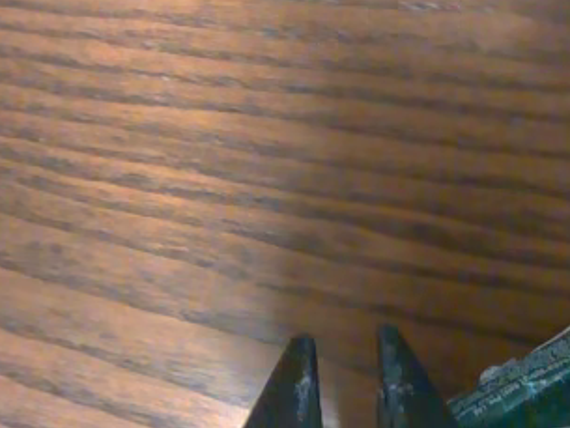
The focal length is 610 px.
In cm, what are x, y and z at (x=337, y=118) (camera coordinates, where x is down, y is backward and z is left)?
(-1.8, -11.5, -1.0)

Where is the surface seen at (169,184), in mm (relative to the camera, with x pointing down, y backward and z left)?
(-6, -125, 23)

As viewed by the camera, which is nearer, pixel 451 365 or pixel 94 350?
pixel 451 365

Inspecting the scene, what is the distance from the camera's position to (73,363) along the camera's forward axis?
132 millimetres

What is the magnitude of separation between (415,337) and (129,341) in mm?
58

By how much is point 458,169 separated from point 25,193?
91mm

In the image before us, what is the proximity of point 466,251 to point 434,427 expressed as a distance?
49 millimetres

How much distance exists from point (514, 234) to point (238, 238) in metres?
0.052

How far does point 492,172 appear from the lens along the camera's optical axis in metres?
0.108

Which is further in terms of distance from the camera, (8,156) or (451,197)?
(8,156)

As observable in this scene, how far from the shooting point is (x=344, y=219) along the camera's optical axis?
11.5cm

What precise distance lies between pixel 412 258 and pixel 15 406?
0.090m

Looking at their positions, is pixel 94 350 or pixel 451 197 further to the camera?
pixel 94 350

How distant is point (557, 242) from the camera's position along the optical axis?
4.13 inches

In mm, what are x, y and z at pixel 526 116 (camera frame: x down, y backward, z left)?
(-18, -106, -44)

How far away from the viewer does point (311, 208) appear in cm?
11.7

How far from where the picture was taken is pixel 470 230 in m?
0.109

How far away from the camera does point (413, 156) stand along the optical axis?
11.1 cm

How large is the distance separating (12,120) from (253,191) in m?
0.057

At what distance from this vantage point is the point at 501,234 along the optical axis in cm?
10.7

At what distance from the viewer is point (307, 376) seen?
81mm
